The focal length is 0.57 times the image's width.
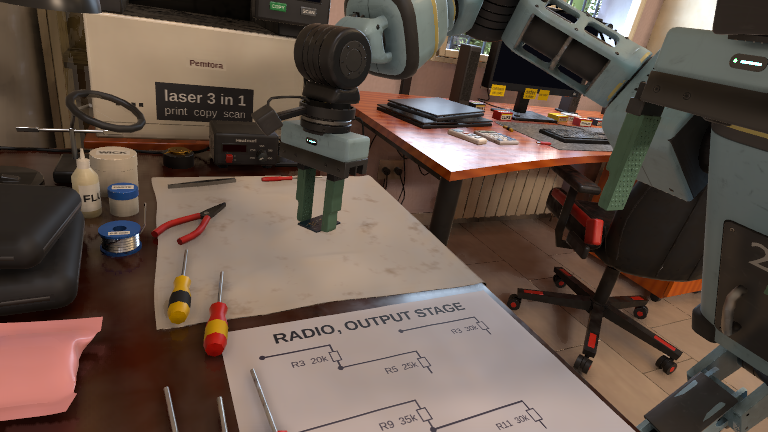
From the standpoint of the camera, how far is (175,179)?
0.816 metres

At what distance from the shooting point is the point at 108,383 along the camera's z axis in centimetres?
39.8

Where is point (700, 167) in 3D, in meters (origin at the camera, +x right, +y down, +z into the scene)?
(0.415, -0.064, 0.588)

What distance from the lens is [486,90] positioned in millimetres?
2406

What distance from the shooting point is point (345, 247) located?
68.9 centimetres

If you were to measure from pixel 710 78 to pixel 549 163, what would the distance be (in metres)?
1.216

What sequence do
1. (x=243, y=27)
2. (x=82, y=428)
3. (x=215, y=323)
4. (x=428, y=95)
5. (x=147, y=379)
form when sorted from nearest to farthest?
(x=82, y=428)
(x=147, y=379)
(x=215, y=323)
(x=243, y=27)
(x=428, y=95)

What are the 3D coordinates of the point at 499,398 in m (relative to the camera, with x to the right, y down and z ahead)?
(0.118, 0.186, 0.457)

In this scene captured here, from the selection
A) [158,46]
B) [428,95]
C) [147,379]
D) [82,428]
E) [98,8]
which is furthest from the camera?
[428,95]

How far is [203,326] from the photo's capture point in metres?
0.483

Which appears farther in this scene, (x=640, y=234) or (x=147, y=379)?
(x=640, y=234)

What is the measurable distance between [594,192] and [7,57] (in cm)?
169.1

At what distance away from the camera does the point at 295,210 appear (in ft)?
2.558

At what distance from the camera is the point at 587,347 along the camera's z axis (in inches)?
65.11

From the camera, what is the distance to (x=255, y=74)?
100.6 cm

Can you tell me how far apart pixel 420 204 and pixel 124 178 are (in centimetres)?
194.8

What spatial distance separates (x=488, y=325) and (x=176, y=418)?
362mm

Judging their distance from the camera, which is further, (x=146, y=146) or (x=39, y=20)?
(x=39, y=20)

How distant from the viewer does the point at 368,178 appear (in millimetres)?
982

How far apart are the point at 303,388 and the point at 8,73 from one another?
110.6 cm

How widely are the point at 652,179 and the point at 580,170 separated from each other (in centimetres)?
255.9

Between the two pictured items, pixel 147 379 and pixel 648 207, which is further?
pixel 648 207

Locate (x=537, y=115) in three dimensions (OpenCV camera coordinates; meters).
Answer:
(0.721, -0.472, 2.106)
